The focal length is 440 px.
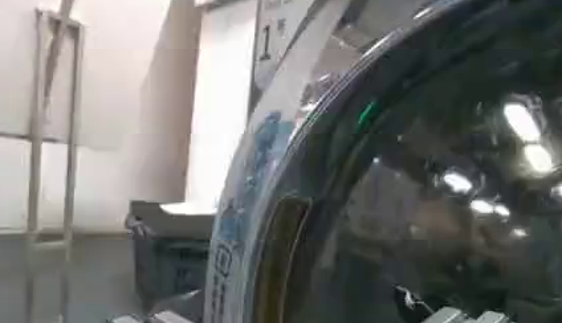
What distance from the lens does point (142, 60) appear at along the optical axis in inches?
56.23

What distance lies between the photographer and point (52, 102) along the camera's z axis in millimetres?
1277

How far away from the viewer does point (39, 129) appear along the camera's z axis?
1260 millimetres

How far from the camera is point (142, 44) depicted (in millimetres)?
1413

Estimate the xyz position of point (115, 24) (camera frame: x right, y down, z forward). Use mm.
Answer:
(-491, -406, 1336)

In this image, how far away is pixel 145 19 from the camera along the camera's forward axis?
1.392m

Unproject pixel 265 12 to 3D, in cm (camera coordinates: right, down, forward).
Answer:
(-1.4, -13.9, 42.2)

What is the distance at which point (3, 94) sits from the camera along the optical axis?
118.2 centimetres

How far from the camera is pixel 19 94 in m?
1.211

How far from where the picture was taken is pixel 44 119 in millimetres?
1276

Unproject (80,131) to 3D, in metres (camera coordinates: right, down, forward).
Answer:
(-0.619, -0.090, 1.359)

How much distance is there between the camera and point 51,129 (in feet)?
4.249
